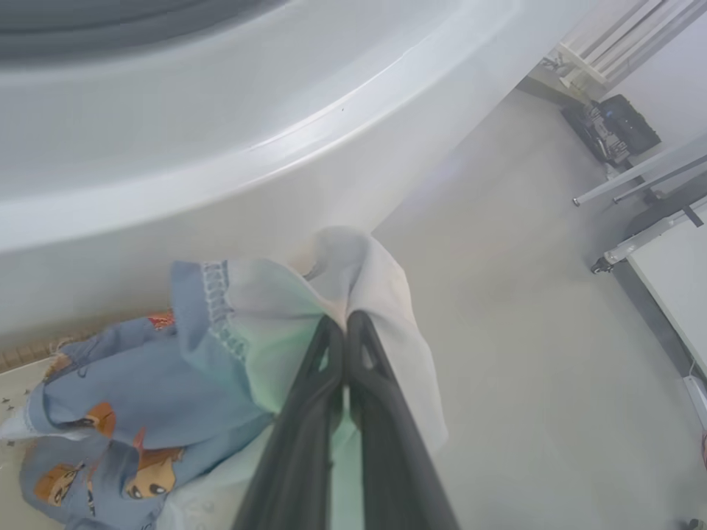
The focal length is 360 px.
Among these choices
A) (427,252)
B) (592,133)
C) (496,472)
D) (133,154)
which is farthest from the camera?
(592,133)

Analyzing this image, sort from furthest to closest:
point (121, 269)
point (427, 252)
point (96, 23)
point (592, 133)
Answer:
point (592, 133), point (427, 252), point (121, 269), point (96, 23)

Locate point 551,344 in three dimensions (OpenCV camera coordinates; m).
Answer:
(0.410, 0.166, 0.751)

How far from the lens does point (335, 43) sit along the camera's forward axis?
6.37 inches

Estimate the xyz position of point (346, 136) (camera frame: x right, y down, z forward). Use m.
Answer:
(-0.004, -0.073, 0.204)

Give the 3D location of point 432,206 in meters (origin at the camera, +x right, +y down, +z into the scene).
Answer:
(0.171, -0.127, 0.782)

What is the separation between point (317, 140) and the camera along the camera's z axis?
0.201 meters

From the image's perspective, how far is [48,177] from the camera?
0.480ft

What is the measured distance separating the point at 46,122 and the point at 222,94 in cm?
6.6

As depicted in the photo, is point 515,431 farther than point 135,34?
Yes

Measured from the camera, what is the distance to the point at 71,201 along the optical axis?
0.160m

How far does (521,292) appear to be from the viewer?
0.788 meters

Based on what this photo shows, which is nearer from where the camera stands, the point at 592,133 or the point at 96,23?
the point at 96,23

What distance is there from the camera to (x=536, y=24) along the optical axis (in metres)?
0.187

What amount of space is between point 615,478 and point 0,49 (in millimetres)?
900

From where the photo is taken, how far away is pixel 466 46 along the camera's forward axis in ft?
0.613

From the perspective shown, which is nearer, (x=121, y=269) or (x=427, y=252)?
(x=121, y=269)

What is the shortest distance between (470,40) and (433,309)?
486 mm

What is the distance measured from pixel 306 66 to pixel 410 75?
0.060m

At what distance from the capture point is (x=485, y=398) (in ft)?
1.910

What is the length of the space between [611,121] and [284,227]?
7.037 ft

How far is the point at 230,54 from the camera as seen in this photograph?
0.141 m

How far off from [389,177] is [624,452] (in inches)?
30.69
